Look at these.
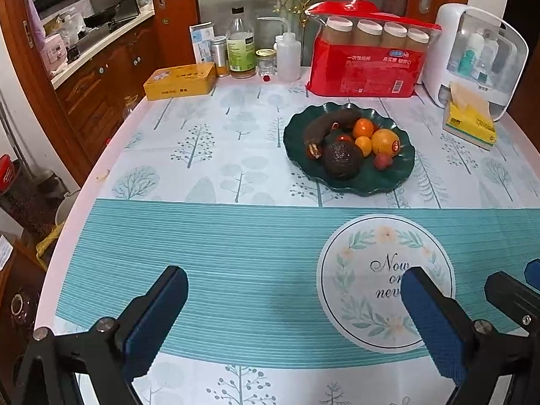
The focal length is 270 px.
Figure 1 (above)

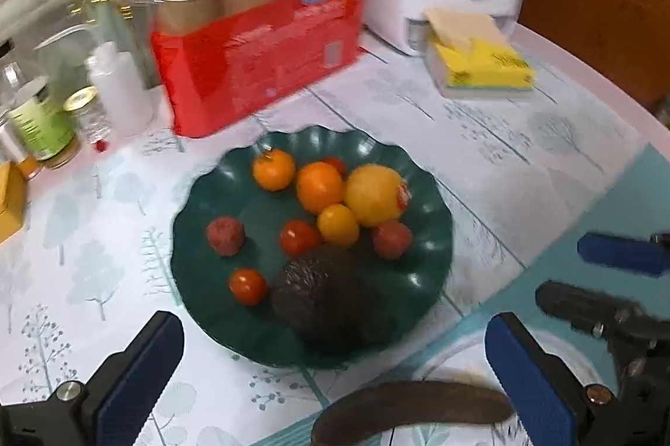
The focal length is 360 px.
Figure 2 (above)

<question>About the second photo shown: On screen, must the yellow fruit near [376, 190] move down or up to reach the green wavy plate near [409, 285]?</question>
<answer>down</answer>
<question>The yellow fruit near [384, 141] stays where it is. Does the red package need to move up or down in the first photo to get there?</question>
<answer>down</answer>
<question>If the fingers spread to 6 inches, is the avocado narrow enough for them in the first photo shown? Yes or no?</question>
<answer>yes</answer>
